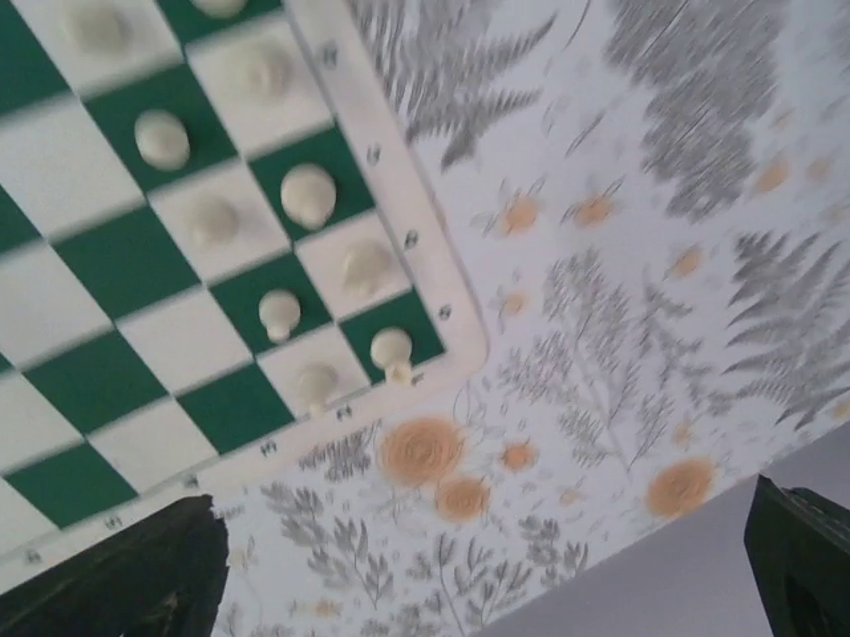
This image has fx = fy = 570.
### What would it take, sideways and vertically, for the arm to point at the chessboard located at <133, 260>? Measure in cm. Round it. Tell me briefly.
14 cm left and 0 cm up, roughly.

### How far away along the pointing direction is the chessboard located at <133, 260> from the gripper fingertips? Measure in cm. Round it. Tell me briefly.
Around 12 cm forward.

